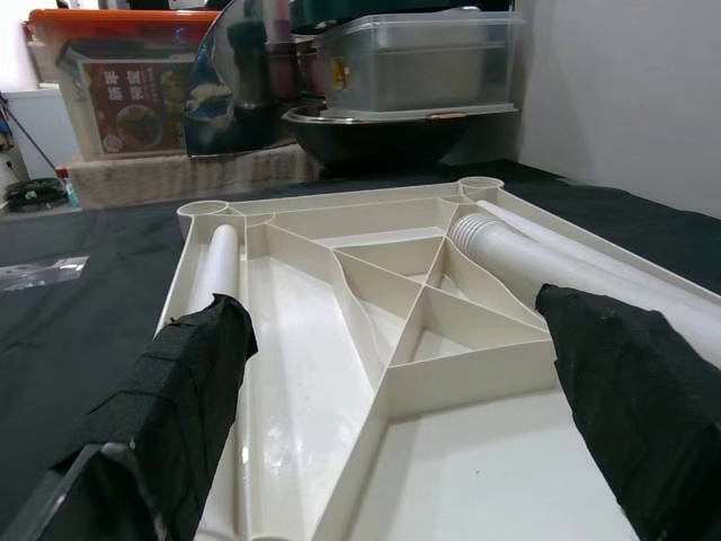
How far is the surface at (610,417) from me, looking through this camera, in centimetres? 7.8 cm.
Estimate, in the real 3D scene, the distance from the surface at (587,295) to the surface at (610,417). Answer in centimetres. That's roughly 2.3 cm.
What's the distance from my viewpoint to the surface at (587,295), in centimetres? I'd say 9.0 cm.
Let me know the depth of the surface at (553,318). Answer in centimetres. The surface at (553,318) sits about 9.8 cm away.
In this image, which is closer: the surface at (629,479) or the surface at (430,306)? It looks like the surface at (629,479) is nearer.
